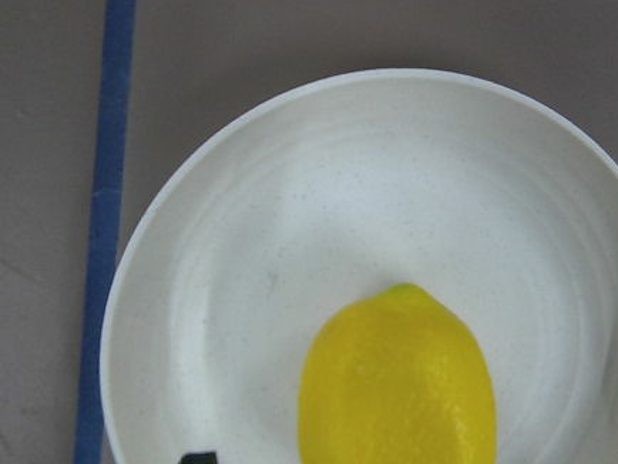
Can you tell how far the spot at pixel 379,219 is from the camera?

238 mm.

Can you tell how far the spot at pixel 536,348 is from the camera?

243 mm.

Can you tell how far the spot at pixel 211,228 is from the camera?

233 mm.

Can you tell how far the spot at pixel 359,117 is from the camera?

226 mm.

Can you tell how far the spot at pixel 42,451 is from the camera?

253 mm.

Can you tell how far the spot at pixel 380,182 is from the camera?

236 mm.

